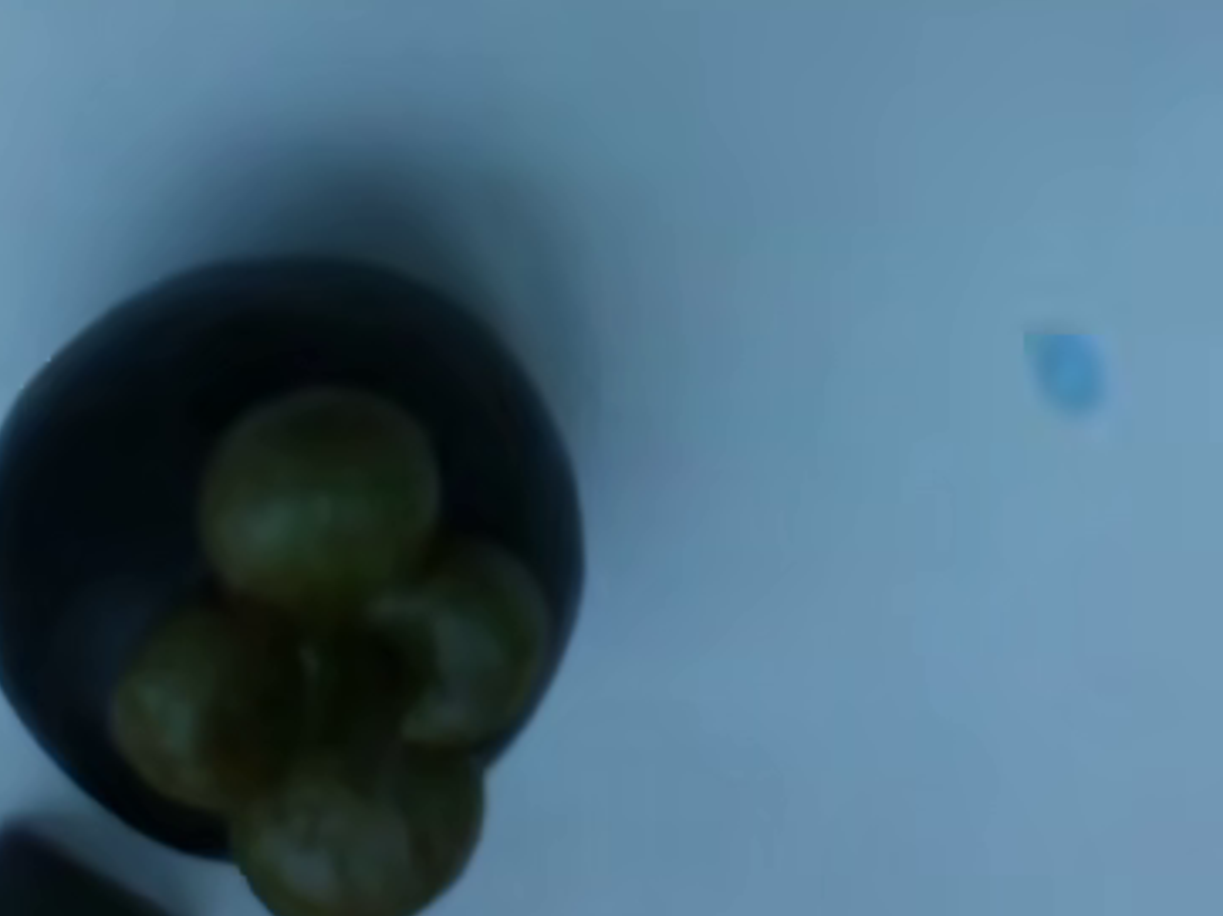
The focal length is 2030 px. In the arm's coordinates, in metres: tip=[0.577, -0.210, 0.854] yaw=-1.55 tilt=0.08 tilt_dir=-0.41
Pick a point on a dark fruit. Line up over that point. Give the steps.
Dark fruit: at (322, 485)
Spot straight below the gripper: (482, 114)
Offset right in the image ≈ -0.016 m
Offset up in the image ≈ -0.020 m
Image right, in the arm's axes = (cos(yaw), sin(yaw)) = (cos(-1.55), sin(-1.55)) = (0.021, -1.000)
Image up, in the arm's axes = (-sin(yaw), cos(yaw)) = (1.000, 0.021)
Move = offset right · image right + offset up · image up = -0.016 · (0.021, -1.000) + (-0.020) · (1.000, 0.021) = (-0.020, 0.016) m
Target = tip + move = (0.577, -0.210) + (-0.020, 0.016) = (0.557, -0.194) m
Length of the move = √((-0.020)² + 0.016²) = 0.026 m
Lined up already (within 0.02 m)? 0.026 ≥ 0.02, so no
